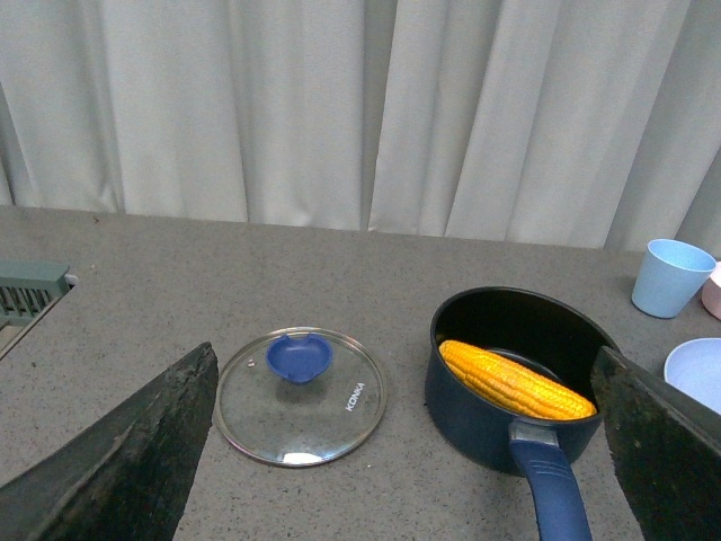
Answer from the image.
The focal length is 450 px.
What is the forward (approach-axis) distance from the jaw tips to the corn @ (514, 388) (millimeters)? 199
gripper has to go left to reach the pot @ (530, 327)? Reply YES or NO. NO.
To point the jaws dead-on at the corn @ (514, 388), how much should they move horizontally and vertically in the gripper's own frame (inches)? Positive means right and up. (+4.7, -7.9)
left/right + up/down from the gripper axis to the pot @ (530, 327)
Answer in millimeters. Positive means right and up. (+168, -213)
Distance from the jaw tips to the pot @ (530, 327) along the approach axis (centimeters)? 30.1
